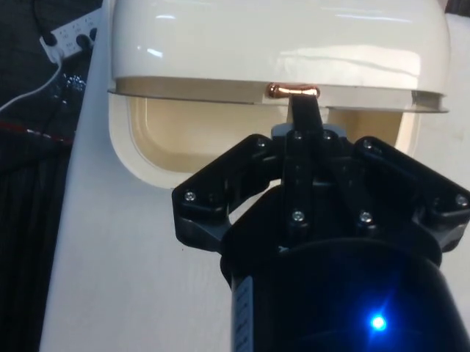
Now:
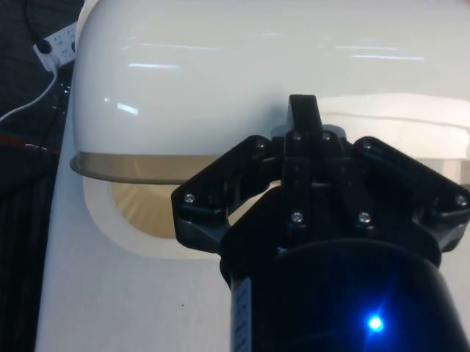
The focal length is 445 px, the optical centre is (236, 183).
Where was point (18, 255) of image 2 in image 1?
[18, 234]
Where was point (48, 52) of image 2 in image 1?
[54, 45]
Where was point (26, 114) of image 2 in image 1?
[29, 103]
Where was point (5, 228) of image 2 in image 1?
[6, 207]
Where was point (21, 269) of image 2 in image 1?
[20, 247]
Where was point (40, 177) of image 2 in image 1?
[44, 158]
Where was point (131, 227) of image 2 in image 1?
[146, 163]
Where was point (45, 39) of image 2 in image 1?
[52, 32]
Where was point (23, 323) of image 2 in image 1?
[19, 299]
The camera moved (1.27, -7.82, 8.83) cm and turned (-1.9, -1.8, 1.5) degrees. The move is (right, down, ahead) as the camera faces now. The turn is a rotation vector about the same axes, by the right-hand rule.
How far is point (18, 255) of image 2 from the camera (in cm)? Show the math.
Match in image 1: (18, 234)
Lens distortion: small
With the camera's turn undone = (18, 234) rotated by (1.9, 1.8, -1.5) degrees = (37, 224)
Disparity in y = 224 - 255 = -31 px
Pixels from centre = 224 - 183 = 41 px
Depth = (focal length * move down - pixels from centre * move ahead) / disparity = (445 * (-7.82) - 41 * 8.83) / (-31) = (-3479.9 - 362.03) / (-31) = -3841.93 / (-31) = 123.9 cm
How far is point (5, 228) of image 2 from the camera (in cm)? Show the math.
Match in image 1: (6, 207)
Lens distortion: small
With the camera's turn undone = (6, 207) rotated by (1.9, 1.8, -1.5) degrees = (24, 198)
Disparity in y = 198 - 228 = -30 px
Pixels from centre = 198 - 183 = 15 px
Depth = (focal length * move down - pixels from centre * move ahead) / disparity = (445 * (-7.82) - 15 * 8.83) / (-30) = (-3479.9 - 132.45) / (-30) = -3612.35 / (-30) = 120.4 cm
